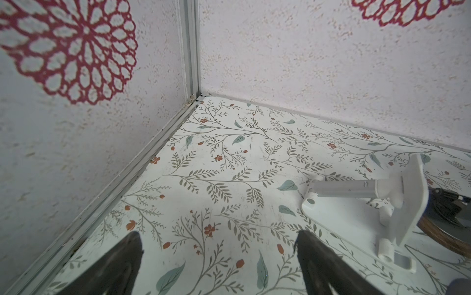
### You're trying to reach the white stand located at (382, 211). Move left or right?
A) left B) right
B) right

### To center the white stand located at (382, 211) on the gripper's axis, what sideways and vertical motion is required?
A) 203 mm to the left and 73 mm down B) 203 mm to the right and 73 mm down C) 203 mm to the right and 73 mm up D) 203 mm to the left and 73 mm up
B) 203 mm to the right and 73 mm down

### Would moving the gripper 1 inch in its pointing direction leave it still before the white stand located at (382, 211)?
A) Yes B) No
A) Yes

